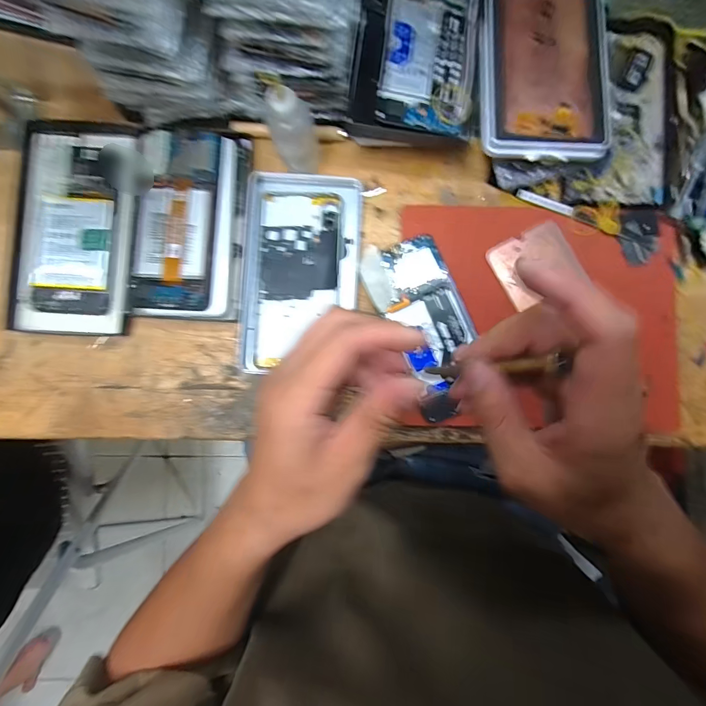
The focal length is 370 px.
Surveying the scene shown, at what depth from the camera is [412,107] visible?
294 millimetres

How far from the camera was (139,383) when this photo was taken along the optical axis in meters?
0.335

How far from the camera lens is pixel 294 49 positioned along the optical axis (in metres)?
0.262

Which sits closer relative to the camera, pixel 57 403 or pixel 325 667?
pixel 325 667

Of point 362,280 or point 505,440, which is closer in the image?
point 505,440

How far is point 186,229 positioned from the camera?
1.049 ft

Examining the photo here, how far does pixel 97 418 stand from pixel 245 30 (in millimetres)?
330

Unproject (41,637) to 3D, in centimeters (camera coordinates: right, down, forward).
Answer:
(-76.3, 69.6, 90.0)

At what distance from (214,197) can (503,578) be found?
40.5cm

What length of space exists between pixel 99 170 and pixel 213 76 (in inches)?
5.42

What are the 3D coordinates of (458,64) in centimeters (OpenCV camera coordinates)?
(8.4, -23.0, 29.4)

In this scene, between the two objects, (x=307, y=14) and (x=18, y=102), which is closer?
(x=307, y=14)

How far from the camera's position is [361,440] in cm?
19.0

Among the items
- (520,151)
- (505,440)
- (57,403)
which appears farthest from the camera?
(57,403)

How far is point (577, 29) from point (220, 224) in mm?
344

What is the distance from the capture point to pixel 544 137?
0.301 meters

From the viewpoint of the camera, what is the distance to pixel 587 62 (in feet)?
1.007

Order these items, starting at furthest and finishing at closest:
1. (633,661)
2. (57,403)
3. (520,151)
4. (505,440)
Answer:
(57,403)
(520,151)
(633,661)
(505,440)

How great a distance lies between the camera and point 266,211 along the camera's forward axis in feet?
1.122

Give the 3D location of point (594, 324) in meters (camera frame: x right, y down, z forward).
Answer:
(0.094, -0.011, 0.143)

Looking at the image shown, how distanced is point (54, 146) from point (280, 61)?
0.224m

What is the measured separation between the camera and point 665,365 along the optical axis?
0.338 m

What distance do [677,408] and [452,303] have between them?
225mm
